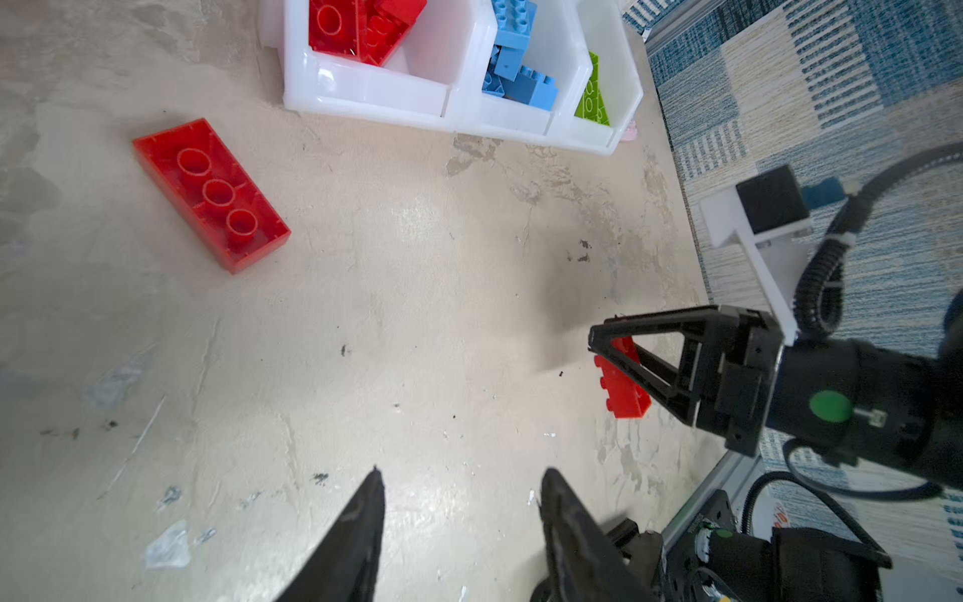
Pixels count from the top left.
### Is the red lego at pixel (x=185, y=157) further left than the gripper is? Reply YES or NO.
YES

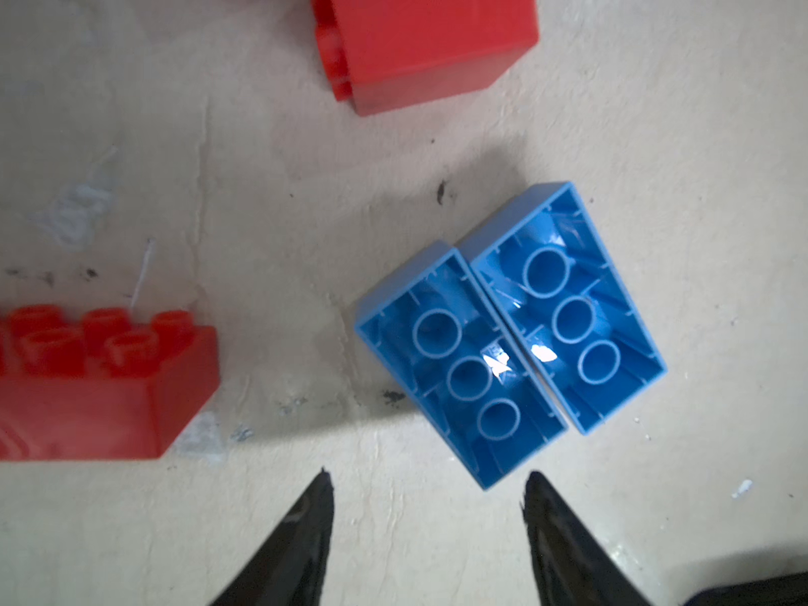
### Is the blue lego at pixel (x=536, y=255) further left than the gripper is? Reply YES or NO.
NO

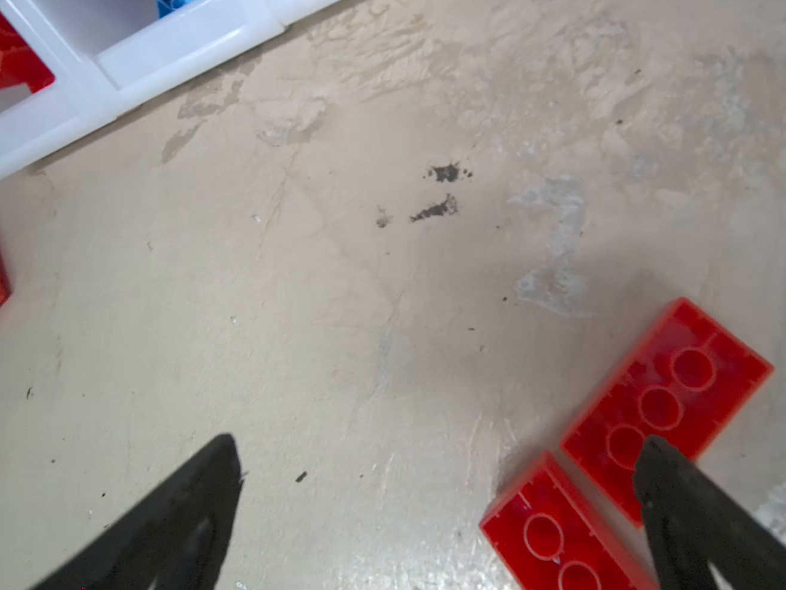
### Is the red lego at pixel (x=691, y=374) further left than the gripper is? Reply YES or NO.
NO

